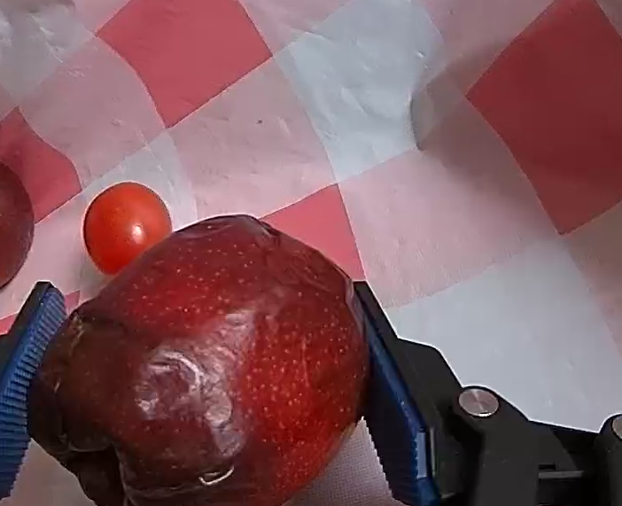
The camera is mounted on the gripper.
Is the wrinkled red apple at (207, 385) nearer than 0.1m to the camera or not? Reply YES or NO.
YES

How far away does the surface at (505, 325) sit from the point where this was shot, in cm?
13.8cm

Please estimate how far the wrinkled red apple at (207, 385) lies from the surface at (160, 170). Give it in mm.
163mm

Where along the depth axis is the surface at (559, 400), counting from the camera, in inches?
4.8in

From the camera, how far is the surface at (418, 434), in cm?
8.1cm

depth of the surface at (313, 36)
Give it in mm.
189mm

